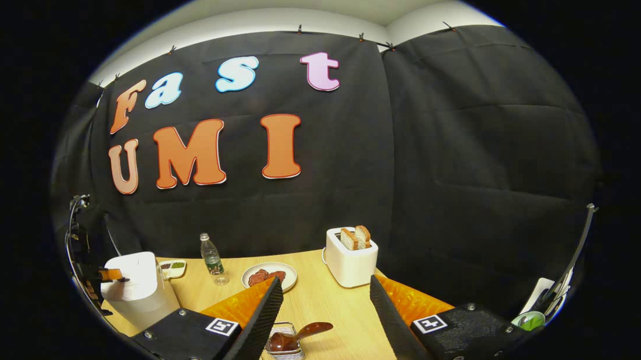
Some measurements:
From the viewpoint of this photo, the table located at (322, 309) is 41 cm away.
From the viewpoint of this photo, pixel (177, 217) is 69 cm away.
From the viewpoint of this photo, pixel (321, 117) is 82 cm away.
From the viewpoint of this photo, pixel (275, 303) is 11 cm away.
From the viewpoint of this photo, pixel (396, 178) is 91 cm away.
From the viewpoint of this photo, pixel (197, 258) is 71 cm away.
